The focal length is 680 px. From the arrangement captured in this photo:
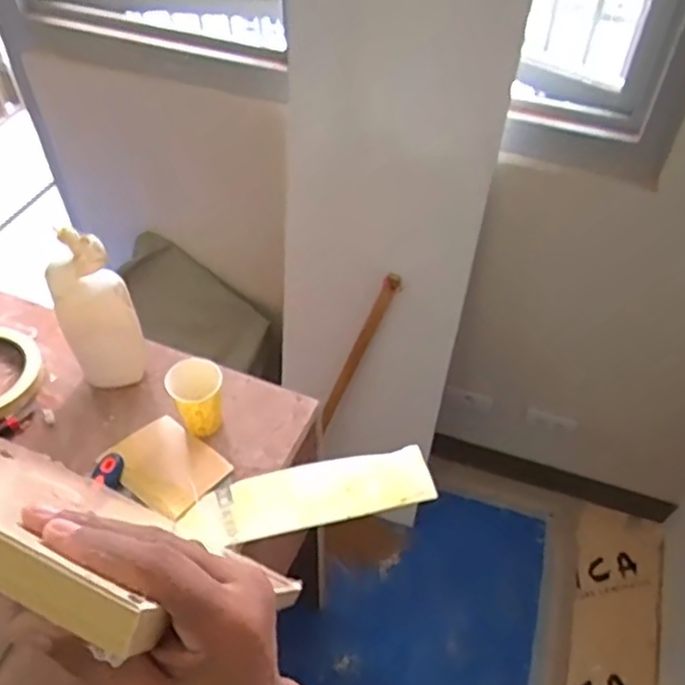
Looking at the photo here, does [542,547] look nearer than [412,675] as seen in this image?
No

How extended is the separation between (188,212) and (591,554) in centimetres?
124.9

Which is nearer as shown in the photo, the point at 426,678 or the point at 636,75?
the point at 636,75

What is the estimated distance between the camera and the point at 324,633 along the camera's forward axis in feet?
4.684

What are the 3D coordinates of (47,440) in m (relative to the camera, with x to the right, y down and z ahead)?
(-0.401, 0.133, 0.919)

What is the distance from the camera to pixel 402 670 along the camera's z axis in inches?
55.72

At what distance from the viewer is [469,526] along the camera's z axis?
1608 millimetres

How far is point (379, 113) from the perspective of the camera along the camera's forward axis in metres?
1.225

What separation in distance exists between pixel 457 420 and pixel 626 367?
44.1 centimetres

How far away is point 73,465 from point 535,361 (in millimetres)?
941

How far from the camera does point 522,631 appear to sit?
1.460 meters

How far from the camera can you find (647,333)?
1.199 metres

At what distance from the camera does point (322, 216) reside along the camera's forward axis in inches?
53.76

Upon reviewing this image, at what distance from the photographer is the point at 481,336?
1467 mm

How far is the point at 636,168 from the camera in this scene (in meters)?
1.105

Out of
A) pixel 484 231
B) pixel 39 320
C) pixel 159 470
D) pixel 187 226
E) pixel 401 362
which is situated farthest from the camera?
pixel 187 226

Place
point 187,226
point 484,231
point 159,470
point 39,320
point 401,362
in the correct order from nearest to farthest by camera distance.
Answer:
point 159,470
point 39,320
point 484,231
point 401,362
point 187,226

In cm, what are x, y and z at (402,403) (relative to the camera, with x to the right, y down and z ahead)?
(13.5, 13.8, 152.5)

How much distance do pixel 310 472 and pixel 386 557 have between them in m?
0.750

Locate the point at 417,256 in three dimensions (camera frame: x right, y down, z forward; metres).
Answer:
(0.147, -0.167, 1.342)

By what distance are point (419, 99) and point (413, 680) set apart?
1.157 m

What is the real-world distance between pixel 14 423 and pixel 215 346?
2.230ft

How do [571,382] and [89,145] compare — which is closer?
[571,382]
